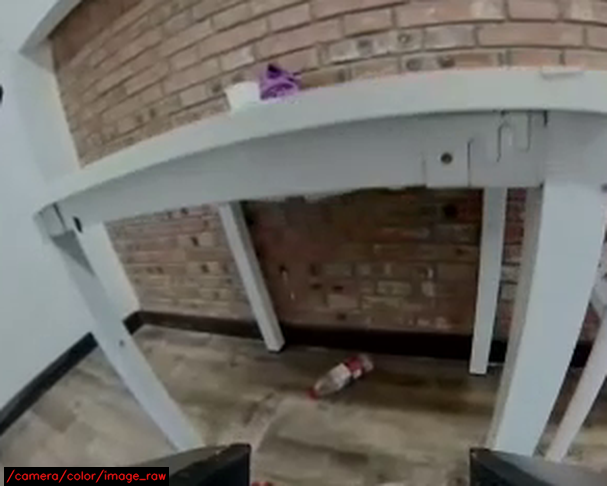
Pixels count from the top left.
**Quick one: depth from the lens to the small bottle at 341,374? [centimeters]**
87 cm

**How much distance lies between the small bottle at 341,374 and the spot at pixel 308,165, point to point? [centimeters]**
78 cm

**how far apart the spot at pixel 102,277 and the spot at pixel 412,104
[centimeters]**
159 cm

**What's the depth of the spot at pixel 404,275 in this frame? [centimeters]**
86 cm

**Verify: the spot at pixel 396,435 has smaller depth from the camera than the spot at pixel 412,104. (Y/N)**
N

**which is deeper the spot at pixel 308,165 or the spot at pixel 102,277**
the spot at pixel 102,277

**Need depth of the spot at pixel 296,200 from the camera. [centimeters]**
92 cm

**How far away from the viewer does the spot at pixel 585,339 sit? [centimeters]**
65 cm

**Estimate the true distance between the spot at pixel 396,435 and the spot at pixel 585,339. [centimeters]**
63 cm

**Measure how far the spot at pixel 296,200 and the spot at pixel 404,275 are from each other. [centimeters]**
38 cm

